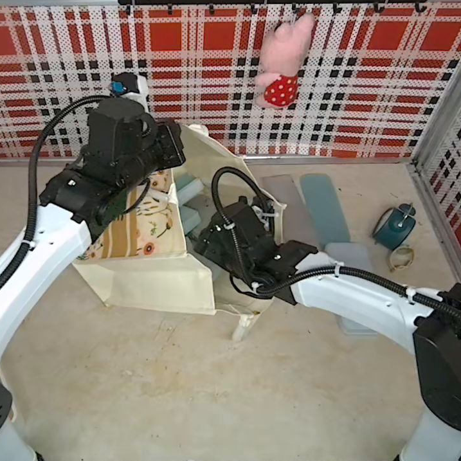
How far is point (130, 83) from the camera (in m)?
0.663
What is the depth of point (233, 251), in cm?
67.8
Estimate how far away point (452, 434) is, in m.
0.531
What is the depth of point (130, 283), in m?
0.903
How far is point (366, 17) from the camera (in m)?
0.983
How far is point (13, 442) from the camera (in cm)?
58.9
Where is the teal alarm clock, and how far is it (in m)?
(397, 225), 0.995 m
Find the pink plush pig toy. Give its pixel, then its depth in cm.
(285, 48), 93.6 cm
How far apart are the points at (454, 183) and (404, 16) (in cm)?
42.6
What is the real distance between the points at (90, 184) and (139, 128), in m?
0.091
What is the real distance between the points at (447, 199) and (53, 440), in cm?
104.3
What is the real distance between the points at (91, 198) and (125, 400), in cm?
47.8
